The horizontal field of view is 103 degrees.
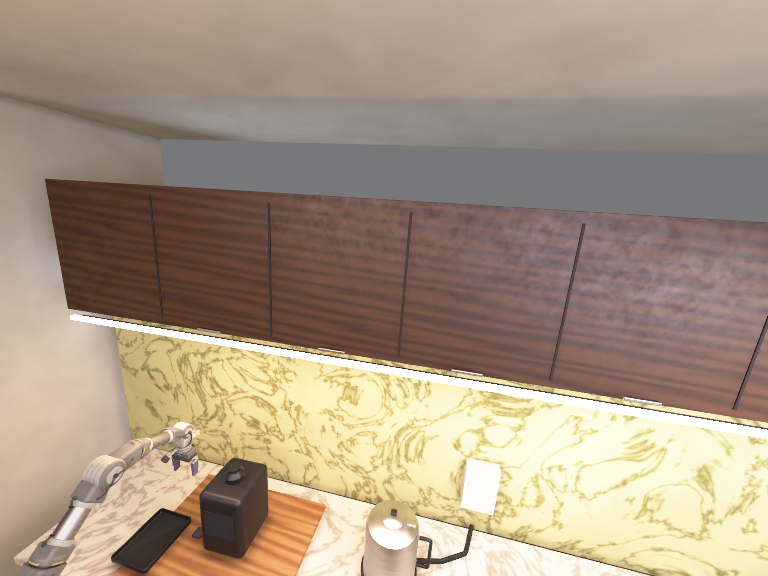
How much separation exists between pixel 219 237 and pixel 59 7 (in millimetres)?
772

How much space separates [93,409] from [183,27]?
7.955ft

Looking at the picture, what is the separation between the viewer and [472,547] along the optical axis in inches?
63.14

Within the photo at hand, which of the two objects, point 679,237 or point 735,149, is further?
point 735,149

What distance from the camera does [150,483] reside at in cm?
183.5

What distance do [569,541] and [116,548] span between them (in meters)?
2.294

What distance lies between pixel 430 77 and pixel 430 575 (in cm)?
211.1

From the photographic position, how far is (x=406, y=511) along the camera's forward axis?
145.2 centimetres

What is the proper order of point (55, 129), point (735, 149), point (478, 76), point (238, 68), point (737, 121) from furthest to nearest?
point (55, 129) → point (735, 149) → point (737, 121) → point (238, 68) → point (478, 76)

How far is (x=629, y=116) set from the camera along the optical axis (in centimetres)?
119.3

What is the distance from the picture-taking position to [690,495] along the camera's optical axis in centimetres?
144.5

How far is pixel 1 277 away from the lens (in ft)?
5.112

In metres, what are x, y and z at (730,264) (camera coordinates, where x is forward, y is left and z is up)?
(0.989, -1.121, 0.076)

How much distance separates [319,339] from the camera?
136.8 cm

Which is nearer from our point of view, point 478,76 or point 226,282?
point 478,76

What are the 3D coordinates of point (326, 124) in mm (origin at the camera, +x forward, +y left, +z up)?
(1599, 301, 855)

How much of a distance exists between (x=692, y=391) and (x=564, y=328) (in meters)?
0.485

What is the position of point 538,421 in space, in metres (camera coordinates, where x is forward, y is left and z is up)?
(1.525, -0.771, -0.666)

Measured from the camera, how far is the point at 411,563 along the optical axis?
1.356 meters

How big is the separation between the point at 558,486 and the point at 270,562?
4.824 ft

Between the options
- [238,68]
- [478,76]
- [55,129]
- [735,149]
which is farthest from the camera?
[55,129]

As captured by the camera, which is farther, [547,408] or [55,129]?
[55,129]

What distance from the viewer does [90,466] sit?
1104 mm
